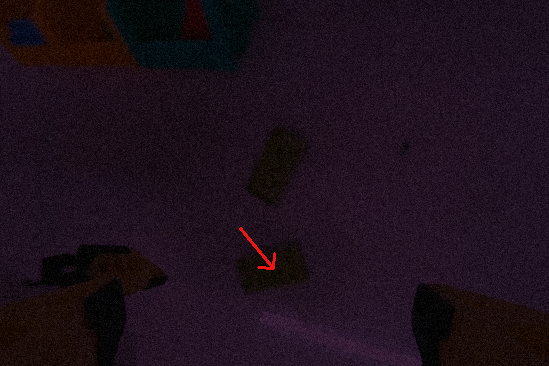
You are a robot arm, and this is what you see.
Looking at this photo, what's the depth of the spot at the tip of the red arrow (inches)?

13 inches

